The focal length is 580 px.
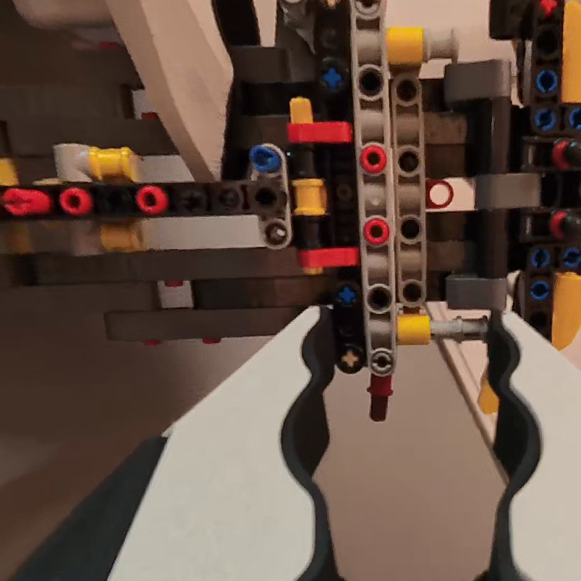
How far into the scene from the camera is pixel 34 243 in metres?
0.158

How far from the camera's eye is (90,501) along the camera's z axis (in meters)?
0.086

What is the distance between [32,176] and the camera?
16.7 centimetres

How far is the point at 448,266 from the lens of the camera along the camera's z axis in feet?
0.481

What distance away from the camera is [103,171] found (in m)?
0.153

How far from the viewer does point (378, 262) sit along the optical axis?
0.142 meters

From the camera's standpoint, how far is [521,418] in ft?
0.297
